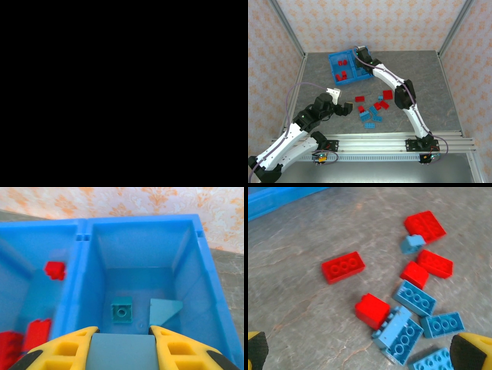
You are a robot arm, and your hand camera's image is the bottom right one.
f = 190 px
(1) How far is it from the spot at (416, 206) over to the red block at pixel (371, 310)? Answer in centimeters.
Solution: about 28.7 cm
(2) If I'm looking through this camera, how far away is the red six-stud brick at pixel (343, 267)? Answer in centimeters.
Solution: about 30.4 cm
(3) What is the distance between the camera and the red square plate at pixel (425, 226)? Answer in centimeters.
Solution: about 38.4 cm
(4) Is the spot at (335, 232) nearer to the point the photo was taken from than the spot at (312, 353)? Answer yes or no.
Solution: no
